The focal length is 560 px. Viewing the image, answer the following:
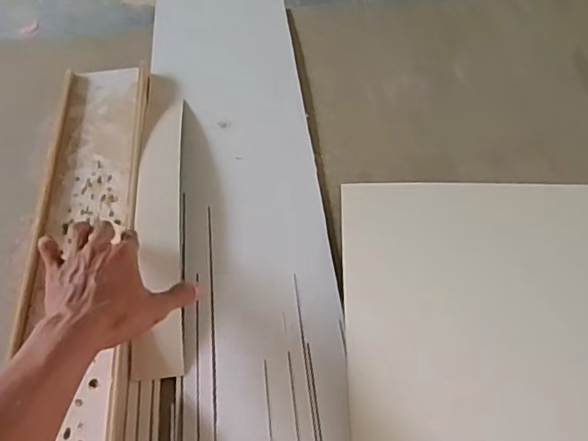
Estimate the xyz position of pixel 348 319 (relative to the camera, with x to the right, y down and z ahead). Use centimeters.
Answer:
(5.3, 9.7, 55.0)

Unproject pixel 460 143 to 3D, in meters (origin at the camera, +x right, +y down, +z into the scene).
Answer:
(0.216, -0.101, 0.732)

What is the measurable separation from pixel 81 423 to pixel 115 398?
0.116ft

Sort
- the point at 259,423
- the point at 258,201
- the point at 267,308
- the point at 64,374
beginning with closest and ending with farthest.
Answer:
the point at 64,374, the point at 259,423, the point at 267,308, the point at 258,201

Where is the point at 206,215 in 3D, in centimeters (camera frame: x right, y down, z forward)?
(-10.1, -0.6, 65.4)

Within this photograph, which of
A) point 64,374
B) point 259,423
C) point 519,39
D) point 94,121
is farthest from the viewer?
point 519,39

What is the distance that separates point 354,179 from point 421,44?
0.911 ft

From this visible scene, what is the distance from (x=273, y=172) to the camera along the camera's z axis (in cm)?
69.7

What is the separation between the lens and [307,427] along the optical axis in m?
0.507

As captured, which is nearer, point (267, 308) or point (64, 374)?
point (64, 374)

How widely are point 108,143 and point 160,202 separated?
134mm

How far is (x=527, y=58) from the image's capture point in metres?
0.826

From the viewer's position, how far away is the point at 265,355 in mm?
550

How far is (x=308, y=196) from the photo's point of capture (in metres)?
0.673

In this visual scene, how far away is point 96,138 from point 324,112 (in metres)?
0.300

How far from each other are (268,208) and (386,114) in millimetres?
214

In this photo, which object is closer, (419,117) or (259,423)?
(259,423)

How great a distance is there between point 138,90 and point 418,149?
38.9 centimetres

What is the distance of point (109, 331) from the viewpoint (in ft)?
1.480

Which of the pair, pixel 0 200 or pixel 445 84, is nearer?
pixel 0 200

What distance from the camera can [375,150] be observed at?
716 millimetres

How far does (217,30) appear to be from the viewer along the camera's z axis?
0.886 meters

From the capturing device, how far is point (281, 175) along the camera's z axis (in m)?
0.694
